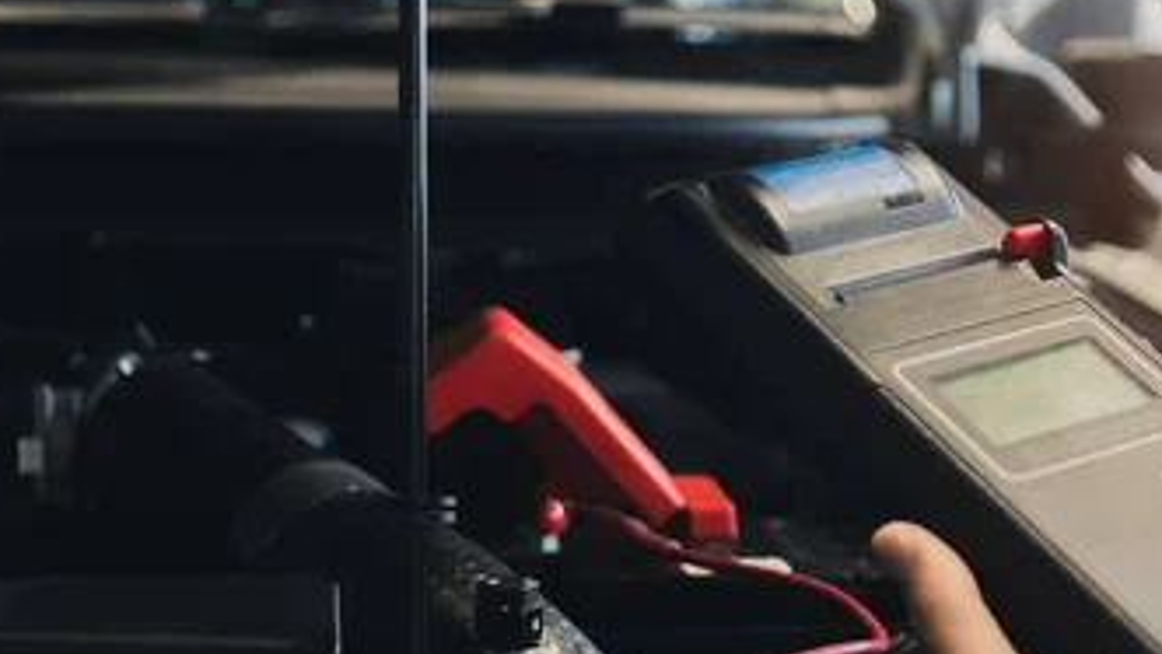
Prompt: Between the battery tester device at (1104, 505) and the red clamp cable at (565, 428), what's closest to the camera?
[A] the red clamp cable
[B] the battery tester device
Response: [B]

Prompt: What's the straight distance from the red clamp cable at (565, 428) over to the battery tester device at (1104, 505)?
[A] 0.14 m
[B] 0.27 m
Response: [B]

